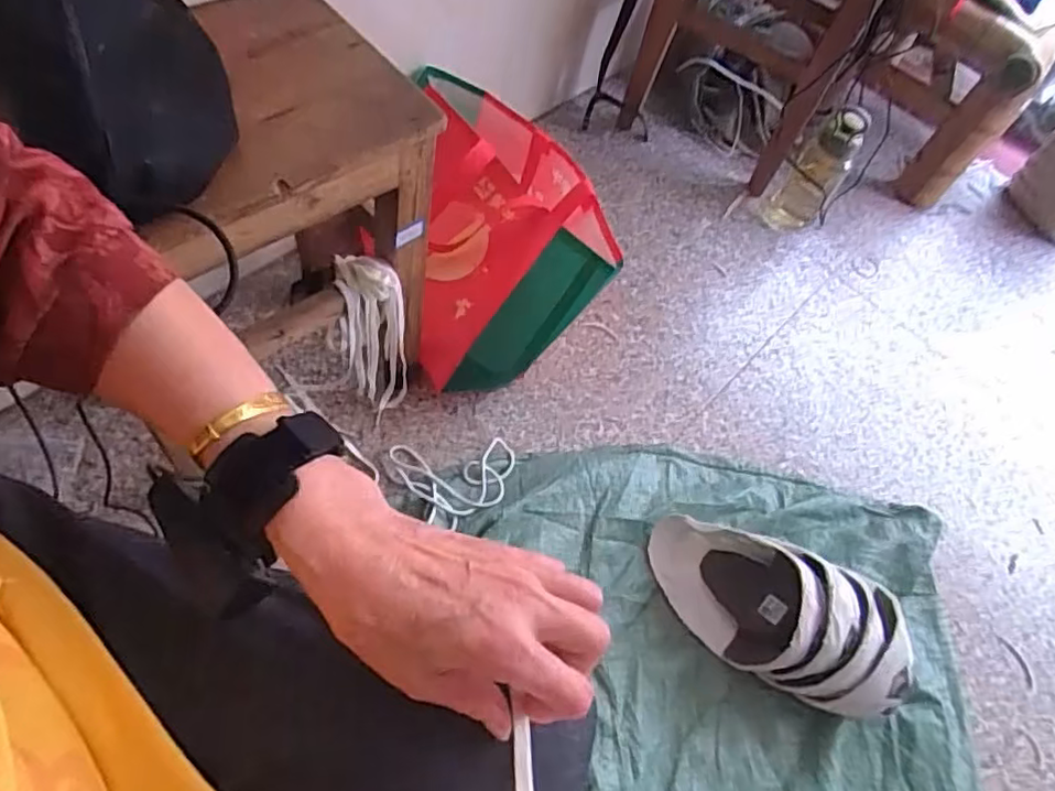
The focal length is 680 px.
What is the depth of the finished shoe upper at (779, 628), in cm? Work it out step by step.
Opposite edges: (646, 546), (912, 679)
Real size ≈ 35.3 cm
Apparent size = √((912 - 646)² + (679 - 546)²) = 297 px
Depth = focal length × real size / apparent size = 680 × 35.3 / 297 = 80.8 cm
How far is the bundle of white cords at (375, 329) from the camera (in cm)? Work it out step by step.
Opposite edges: (364, 255), (377, 423)
Real size ≈ 21.0 cm
Apparent size = √((377 - 364)² + (423 - 255)²) = 169 px
Depth = focal length × real size / apparent size = 680 × 21.0 / 169 = 84.5 cm
